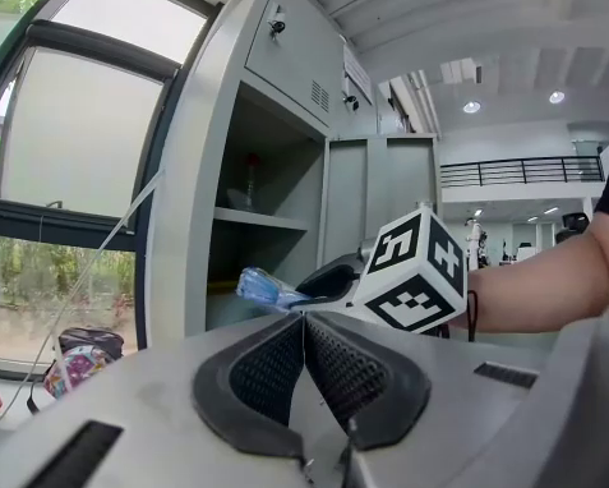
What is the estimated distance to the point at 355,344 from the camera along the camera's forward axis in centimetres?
7.4

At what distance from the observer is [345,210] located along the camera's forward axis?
41.4 cm

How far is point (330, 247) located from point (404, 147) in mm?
281

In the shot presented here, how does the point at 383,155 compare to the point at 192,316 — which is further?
the point at 383,155

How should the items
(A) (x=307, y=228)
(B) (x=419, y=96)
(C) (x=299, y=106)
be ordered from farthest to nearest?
(B) (x=419, y=96), (A) (x=307, y=228), (C) (x=299, y=106)

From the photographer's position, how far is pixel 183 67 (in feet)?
2.031

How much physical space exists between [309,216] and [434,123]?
6886 mm

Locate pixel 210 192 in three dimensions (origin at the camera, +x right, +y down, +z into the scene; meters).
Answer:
(-0.126, -0.067, 0.233)

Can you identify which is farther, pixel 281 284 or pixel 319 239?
pixel 319 239

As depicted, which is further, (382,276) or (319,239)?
(319,239)

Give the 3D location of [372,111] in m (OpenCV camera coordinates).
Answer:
(0.270, -0.505, 0.622)

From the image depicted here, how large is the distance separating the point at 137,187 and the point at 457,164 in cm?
733.2

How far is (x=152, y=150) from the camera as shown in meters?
0.631

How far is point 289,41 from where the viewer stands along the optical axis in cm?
29.0

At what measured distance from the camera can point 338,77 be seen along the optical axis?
443mm

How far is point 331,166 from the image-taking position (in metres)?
0.428

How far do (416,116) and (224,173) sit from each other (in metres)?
6.057

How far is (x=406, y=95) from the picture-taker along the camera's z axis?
355.6cm

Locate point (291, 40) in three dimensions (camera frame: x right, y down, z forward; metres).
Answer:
(-0.025, -0.459, 0.295)

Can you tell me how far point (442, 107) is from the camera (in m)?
4.205

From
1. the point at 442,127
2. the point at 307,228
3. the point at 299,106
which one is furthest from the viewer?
the point at 442,127

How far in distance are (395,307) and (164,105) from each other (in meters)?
1.106

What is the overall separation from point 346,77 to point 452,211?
22.070 feet
